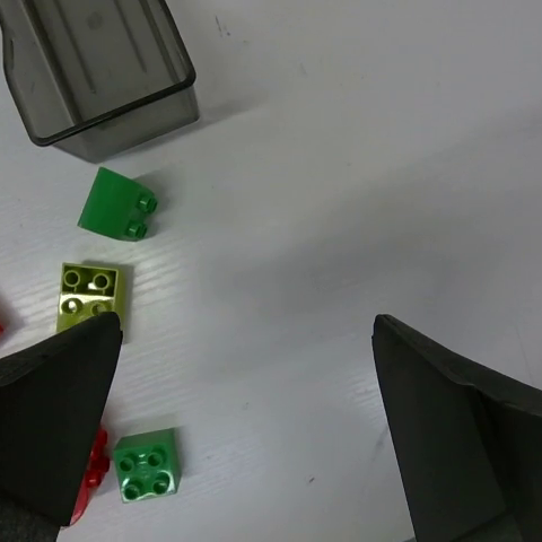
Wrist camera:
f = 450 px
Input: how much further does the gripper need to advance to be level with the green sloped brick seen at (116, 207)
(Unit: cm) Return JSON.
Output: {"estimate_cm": 8.4}
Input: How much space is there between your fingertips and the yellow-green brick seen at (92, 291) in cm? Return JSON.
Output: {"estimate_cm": 13.1}
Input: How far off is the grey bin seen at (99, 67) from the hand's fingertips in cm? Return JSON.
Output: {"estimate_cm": 19.5}
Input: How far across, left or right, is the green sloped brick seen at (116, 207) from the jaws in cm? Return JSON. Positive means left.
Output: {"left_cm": 6.7}
